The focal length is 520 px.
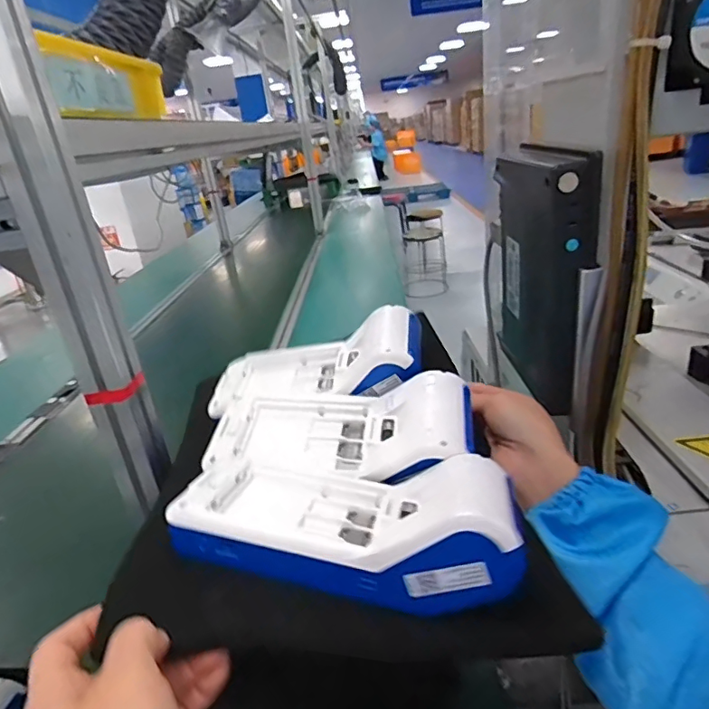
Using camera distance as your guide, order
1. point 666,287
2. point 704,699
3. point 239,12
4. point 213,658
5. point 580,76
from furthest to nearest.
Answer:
1. point 239,12
2. point 666,287
3. point 580,76
4. point 704,699
5. point 213,658

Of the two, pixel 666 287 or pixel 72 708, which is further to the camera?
pixel 666 287

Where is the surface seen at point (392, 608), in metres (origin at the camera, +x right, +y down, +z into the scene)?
(0.020, 0.129, 0.262)

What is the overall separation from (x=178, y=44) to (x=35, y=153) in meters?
1.875

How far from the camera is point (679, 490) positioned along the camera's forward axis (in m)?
0.495

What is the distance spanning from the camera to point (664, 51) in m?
0.300

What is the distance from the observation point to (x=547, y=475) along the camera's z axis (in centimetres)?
35.4

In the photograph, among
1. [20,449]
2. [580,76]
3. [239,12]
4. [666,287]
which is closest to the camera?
[580,76]

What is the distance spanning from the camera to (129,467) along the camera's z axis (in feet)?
1.605

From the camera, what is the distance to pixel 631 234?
331mm

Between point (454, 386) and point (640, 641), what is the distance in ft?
0.609

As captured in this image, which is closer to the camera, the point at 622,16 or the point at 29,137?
the point at 622,16

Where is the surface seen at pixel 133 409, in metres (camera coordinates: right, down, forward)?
(-0.202, 0.050, 0.470)

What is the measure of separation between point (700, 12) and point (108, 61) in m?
0.618

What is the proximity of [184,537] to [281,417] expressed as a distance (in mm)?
141

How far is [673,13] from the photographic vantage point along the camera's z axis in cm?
29.4

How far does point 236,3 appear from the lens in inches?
73.27

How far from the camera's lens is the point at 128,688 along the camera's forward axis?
18.7cm

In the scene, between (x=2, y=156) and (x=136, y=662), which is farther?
(x=2, y=156)

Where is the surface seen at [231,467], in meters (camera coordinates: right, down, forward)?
(-0.079, 0.073, 0.334)

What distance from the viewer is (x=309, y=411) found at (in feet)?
1.350

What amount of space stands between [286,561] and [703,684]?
24.2cm

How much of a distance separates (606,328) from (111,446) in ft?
1.426
